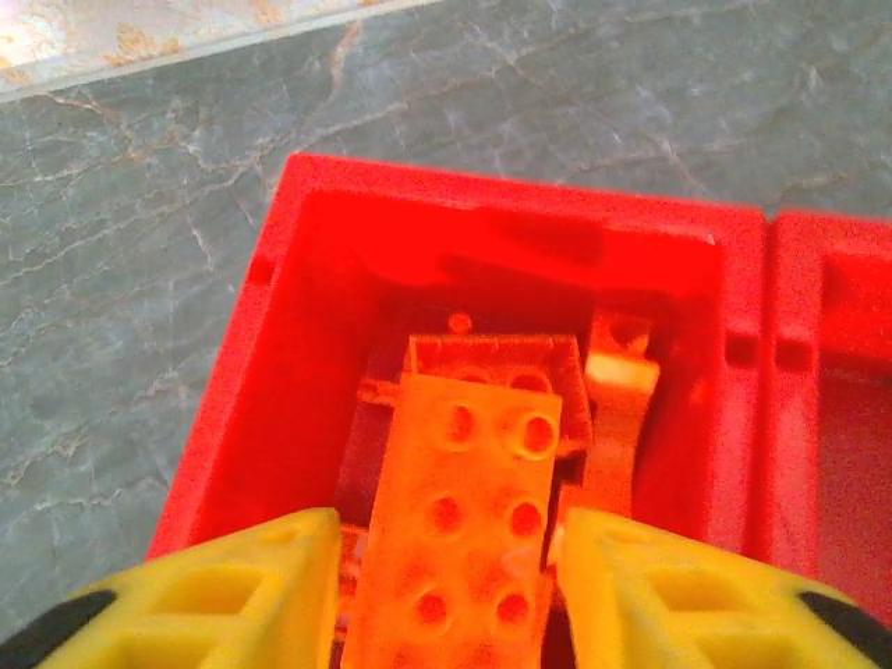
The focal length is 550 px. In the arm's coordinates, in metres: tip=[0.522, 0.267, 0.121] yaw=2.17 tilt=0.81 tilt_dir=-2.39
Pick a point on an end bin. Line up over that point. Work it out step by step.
End bin: at (347, 279)
Going straight down, the gripper lands at: (479, 531)
Error right in the image ≈ -0.039 m
Error up in the image ≈ 0.072 m
Image right, in the arm's axes = (cos(yaw), sin(yaw)) = (cos(2.17), sin(2.17)) = (-0.564, 0.826)
Image up, in the arm's axes = (-sin(yaw), cos(yaw)) = (-0.826, -0.564)
Move = error right * image right + error up * image up = -0.039 * (-0.564, 0.826) + 0.072 * (-0.826, -0.564) = (-0.037, -0.073) m
Target = tip + move = (0.522, 0.267) + (-0.037, -0.073) = (0.485, 0.194) m
Distance to move = sqrt((-0.037)^2 + (-0.073)^2) = 0.082 m
Lined up to begin with (within 0.02 m)? 0.082 >= 0.02, so no
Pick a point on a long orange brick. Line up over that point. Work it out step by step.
Long orange brick: at (463, 474)
Going straight down, the gripper lands at: (479, 531)
Error right in the image ≈ -0.003 m
Error up in the image ≈ 0.013 m
Image right, in the arm's axes = (cos(yaw), sin(yaw)) = (cos(2.17), sin(2.17)) = (-0.564, 0.826)
Image up, in the arm's axes = (-sin(yaw), cos(yaw)) = (-0.826, -0.564)
Move = error right * image right + error up * image up = -0.003 * (-0.564, 0.826) + 0.013 * (-0.826, -0.564) = (-0.009, -0.010) m
Target = tip + move = (0.522, 0.267) + (-0.009, -0.010) = (0.513, 0.257) m
Distance to move = sqrt((-0.009)^2 + (-0.010)^2) = 0.013 m
Lined up to begin with (within 0.02 m)? 0.013 < 0.02, so yes
